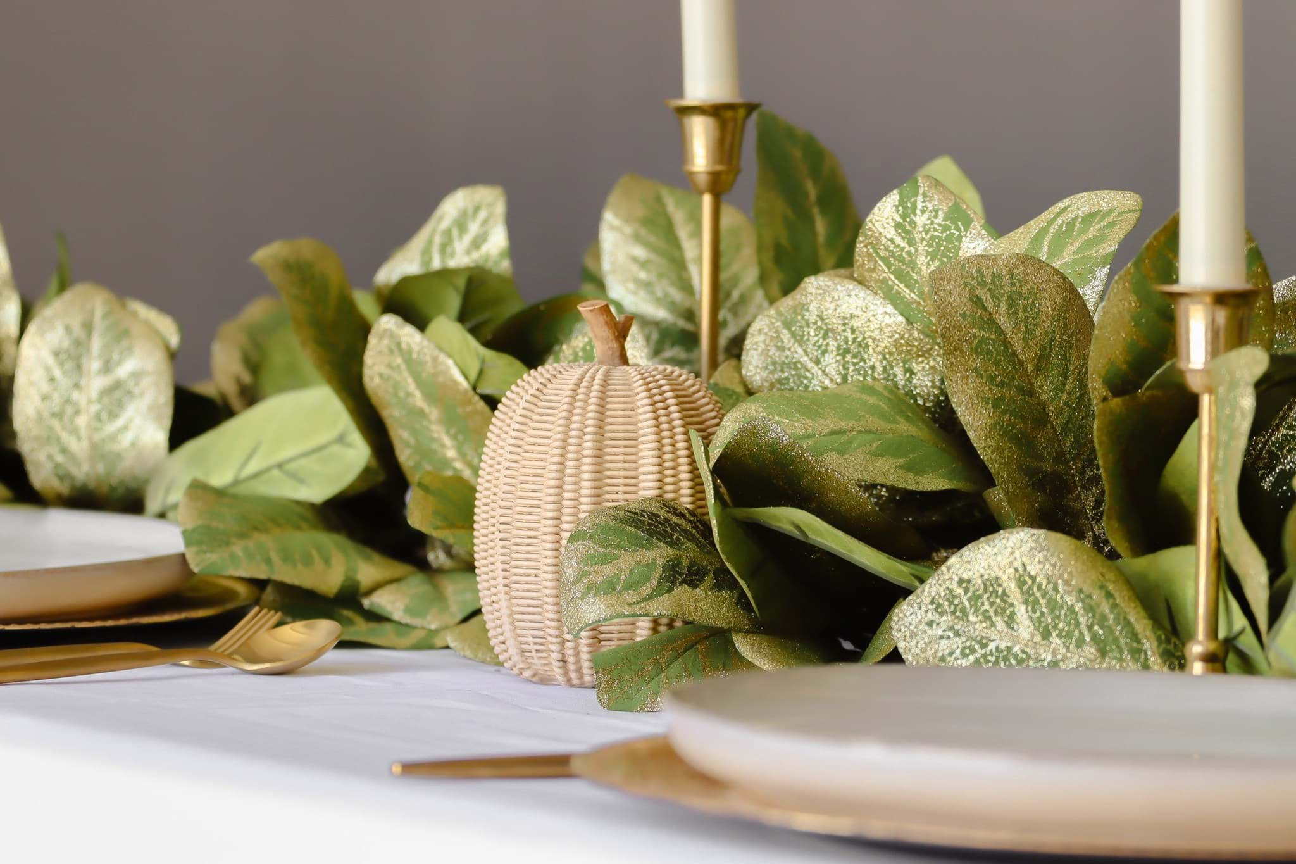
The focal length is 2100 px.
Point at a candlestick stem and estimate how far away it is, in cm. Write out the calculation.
Location: (710, 184)
Endpoints: (708, 378), (713, 101)
Size in pixels = sqrt((713 - 708)^2 + (378 - 101)^2) = 277 px
Physical size ≈ 14.3 cm
Depth = focal length * physical size / size in pixels = 2100 * 14.3 / 277 = 108.4 cm
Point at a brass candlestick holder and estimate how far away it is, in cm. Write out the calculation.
Location: (1196, 351)
Endpoints: (1204, 674), (1208, 289)
Size in pixels = sqrt((1208 - 1204)^2 + (674 - 289)^2) = 385 px
Physical size ≈ 14.1 cm
Depth = focal length * physical size / size in pixels = 2100 * 14.1 / 385 = 76.9 cm
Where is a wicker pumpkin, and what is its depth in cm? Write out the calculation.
Location: (572, 480)
Endpoints: (507, 666), (631, 319)
Size in pixels = sqrt((631 - 507)^2 + (666 - 319)^2) = 368 px
Physical size ≈ 16.3 cm
Depth = focal length * physical size / size in pixels = 2100 * 16.3 / 368 = 93.0 cm
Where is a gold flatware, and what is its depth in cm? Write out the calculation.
Location: (490, 767)
Endpoints: (392, 770), (571, 764)
Size in pixels = sqrt((571 - 392)^2 + (770 - 764)^2) = 179 px
Physical size ≈ 6.2 cm
Depth = focal length * physical size / size in pixels = 2100 * 6.2 / 179 = 72.7 cm
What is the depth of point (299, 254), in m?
1.108
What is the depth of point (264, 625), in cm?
100.3
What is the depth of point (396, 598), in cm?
106.0
